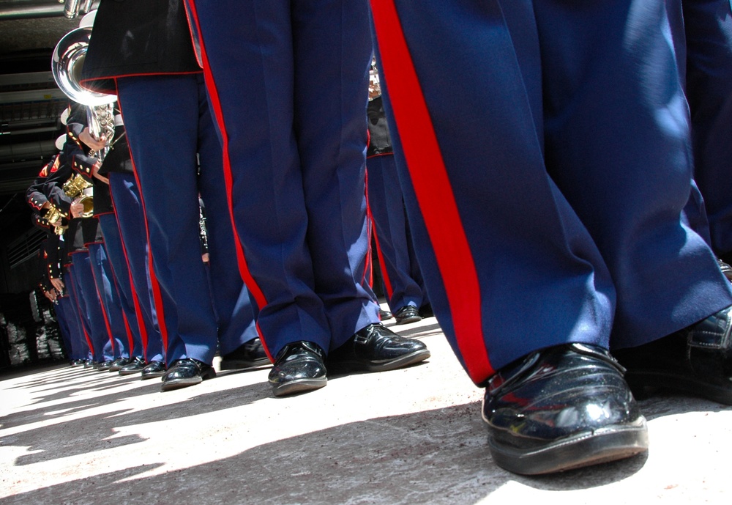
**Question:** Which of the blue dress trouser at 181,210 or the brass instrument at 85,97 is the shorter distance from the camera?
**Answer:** blue dress trouser

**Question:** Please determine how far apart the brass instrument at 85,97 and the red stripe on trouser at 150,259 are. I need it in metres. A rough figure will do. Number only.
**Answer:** 1.5

